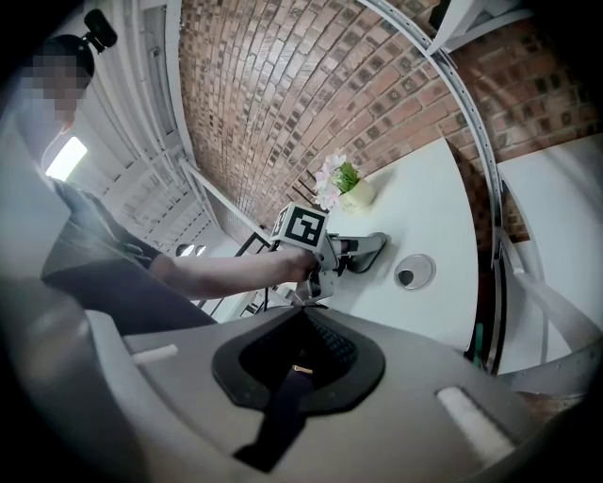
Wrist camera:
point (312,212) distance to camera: 9 inches
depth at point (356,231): 16 inches
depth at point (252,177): 49 inches
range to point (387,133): 17 inches
